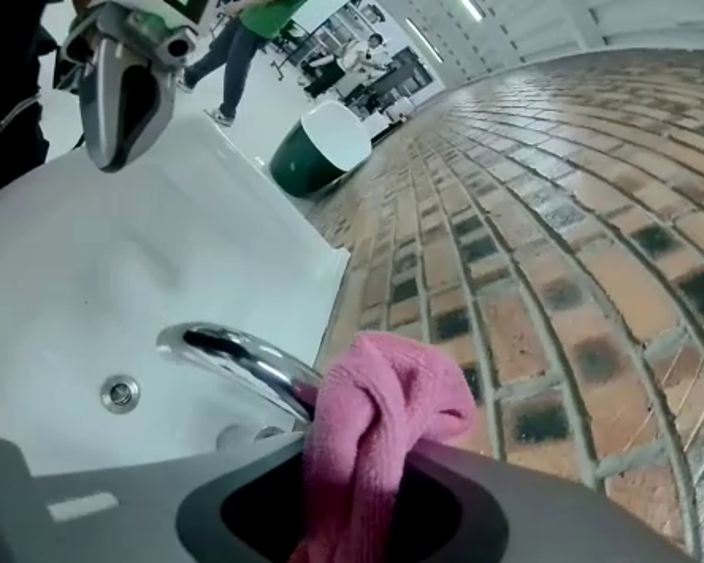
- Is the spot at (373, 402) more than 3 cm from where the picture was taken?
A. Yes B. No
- A
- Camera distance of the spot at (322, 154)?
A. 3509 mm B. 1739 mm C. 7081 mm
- B
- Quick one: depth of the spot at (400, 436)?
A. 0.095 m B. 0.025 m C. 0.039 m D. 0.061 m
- D
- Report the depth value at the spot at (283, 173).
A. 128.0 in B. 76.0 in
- B
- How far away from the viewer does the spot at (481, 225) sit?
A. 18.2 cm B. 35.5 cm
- B
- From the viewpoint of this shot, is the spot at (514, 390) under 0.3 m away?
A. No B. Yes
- B
